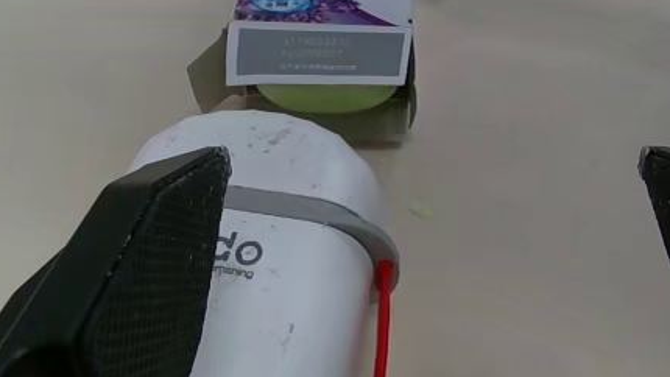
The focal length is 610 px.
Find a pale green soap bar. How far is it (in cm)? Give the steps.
Pixel: (327, 91)
Endpoints: (268, 99), (388, 99)
Apparent size = 388 - 268 = 120 px
Actual size: about 4.0 cm
Distance from the camera = focal length * actual size / apparent size = 610 * 4.0 / 120 = 20.3 cm
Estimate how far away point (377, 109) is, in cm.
22.3
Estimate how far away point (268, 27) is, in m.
0.202
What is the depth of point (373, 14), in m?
0.207
